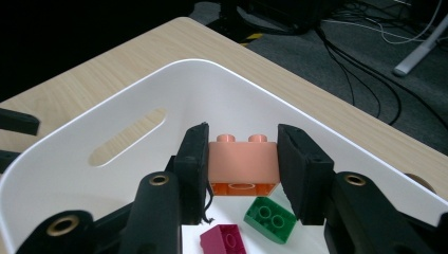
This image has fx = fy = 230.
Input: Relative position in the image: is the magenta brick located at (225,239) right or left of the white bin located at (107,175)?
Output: right
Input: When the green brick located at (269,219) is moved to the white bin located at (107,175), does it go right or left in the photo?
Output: left
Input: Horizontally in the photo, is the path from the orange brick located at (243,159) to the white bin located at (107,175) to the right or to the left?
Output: left
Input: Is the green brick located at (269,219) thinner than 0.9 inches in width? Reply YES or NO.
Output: NO
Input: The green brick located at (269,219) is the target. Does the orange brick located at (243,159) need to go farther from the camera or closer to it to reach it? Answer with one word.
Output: farther
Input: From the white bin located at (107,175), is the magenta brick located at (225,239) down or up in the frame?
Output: down
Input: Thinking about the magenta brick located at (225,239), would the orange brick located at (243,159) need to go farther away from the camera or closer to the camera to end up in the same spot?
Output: farther
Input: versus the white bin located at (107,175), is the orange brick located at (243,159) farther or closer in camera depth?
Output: closer
